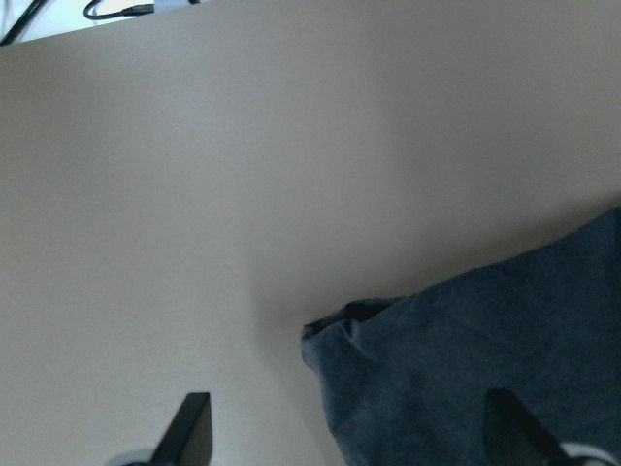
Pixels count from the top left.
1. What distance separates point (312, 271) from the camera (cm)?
24.3
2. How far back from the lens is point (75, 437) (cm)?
22.2
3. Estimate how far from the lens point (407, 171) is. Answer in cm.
26.0
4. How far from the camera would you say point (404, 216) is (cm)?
25.2
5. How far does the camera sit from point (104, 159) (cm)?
26.6
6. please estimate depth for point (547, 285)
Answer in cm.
24.2
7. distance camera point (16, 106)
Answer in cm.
27.8
